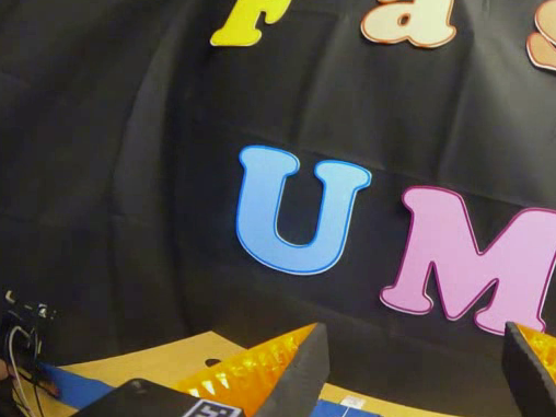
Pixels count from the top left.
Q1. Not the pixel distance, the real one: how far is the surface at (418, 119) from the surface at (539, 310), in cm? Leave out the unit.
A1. 52.6

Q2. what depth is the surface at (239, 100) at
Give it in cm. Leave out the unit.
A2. 91.0

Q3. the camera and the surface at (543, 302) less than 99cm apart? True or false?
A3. true

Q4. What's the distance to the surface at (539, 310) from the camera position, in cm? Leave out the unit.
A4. 51.9

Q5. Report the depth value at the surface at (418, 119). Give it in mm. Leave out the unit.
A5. 675

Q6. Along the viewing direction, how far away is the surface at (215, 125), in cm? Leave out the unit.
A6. 94.7

